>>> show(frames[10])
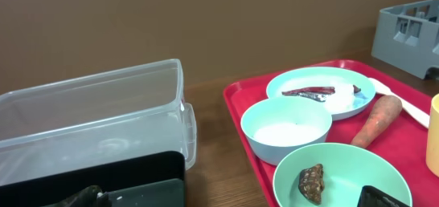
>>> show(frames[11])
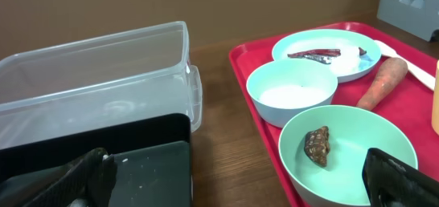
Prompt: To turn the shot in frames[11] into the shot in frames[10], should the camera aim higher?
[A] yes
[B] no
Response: A

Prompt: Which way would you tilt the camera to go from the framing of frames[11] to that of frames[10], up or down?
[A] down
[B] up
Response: B

